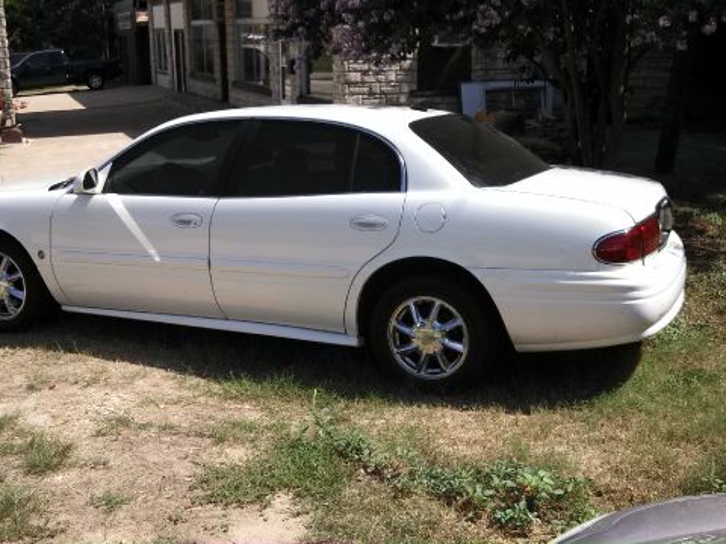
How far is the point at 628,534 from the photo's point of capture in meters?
2.34

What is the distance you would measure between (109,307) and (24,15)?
50.3 meters

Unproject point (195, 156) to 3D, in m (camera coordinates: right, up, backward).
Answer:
(-0.98, 0.68, -5.41)

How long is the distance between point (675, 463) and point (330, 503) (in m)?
1.49

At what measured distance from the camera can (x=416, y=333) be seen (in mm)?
4707

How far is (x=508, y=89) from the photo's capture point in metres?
15.5

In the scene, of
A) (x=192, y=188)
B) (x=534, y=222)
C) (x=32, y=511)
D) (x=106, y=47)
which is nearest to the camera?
(x=32, y=511)

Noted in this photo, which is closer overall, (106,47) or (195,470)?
(195,470)

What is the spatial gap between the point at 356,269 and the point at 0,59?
15470mm

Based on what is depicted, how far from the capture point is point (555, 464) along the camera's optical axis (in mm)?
3880

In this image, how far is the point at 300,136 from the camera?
516cm

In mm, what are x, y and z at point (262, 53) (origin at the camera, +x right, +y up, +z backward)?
(-2097, 4559, -19209)

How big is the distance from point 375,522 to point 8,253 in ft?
11.2

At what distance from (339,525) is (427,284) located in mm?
1476

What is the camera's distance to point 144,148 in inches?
218

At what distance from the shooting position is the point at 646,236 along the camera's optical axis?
4.50 meters

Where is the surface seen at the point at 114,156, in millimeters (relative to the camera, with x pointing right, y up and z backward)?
(-1511, 703, -5608)

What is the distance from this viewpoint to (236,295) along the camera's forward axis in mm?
5126

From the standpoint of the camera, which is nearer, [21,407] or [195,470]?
[195,470]

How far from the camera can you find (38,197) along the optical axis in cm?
574

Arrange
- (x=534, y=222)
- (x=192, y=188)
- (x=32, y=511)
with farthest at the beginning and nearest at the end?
(x=192, y=188), (x=534, y=222), (x=32, y=511)

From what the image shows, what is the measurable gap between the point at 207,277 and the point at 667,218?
2555 mm
